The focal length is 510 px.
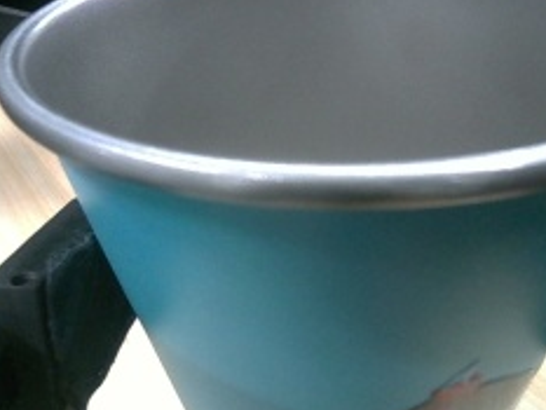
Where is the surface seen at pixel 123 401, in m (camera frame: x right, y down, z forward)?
(-0.055, 0.072, 0.190)

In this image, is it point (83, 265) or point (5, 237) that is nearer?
point (83, 265)

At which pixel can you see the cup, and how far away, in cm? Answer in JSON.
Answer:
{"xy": [373, 186], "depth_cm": 3.6}

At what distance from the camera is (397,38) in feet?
0.310

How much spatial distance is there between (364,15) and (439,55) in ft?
0.053

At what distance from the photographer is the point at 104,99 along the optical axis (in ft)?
0.247

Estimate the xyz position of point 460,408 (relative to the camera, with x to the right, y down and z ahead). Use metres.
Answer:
(0.022, 0.024, 0.061)

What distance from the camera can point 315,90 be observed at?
100 millimetres

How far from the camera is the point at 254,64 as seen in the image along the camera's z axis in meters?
0.096

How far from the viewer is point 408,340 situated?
50 mm

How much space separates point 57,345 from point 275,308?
34 millimetres

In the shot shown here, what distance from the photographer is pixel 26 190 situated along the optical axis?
1.008 ft

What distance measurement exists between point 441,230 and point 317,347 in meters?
0.018

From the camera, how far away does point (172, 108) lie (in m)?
0.089

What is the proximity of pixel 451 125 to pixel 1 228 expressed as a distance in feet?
0.849

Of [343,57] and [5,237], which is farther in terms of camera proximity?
[5,237]

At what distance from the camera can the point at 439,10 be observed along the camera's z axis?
89 millimetres

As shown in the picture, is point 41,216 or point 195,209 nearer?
point 195,209
